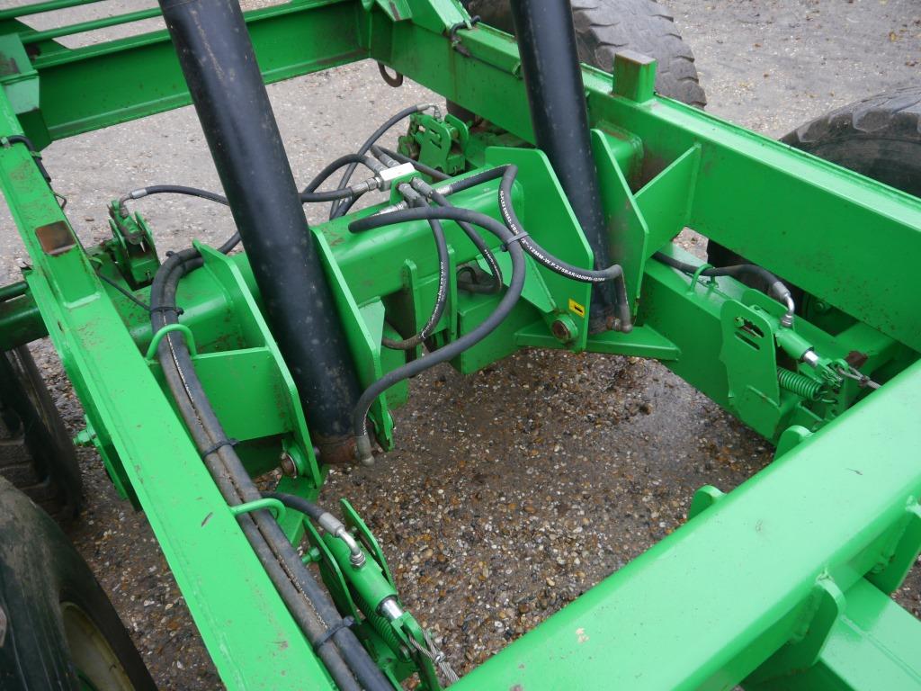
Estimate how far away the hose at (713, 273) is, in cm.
150.0
